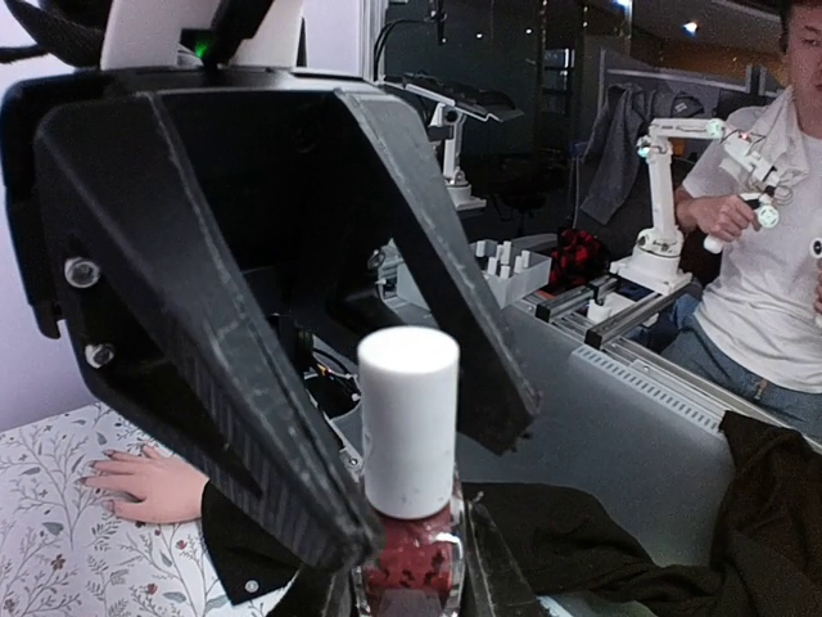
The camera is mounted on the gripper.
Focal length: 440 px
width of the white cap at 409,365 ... 15 millimeters
